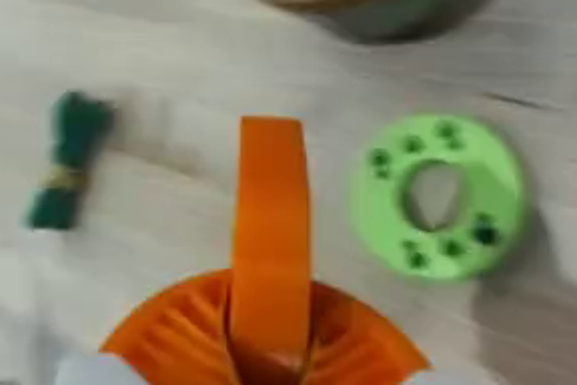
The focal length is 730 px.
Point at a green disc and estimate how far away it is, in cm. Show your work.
Pixel: (453, 251)
Edge pixels: (353, 197), (525, 197)
Apparent size = 525 − 353 = 172 px
True size ≈ 8.7 cm
Depth = focal length × true size / apparent size = 730 × 8.7 / 172 = 36.9 cm
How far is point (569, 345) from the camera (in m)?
0.361
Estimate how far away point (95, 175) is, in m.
0.512
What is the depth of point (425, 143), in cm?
37.9
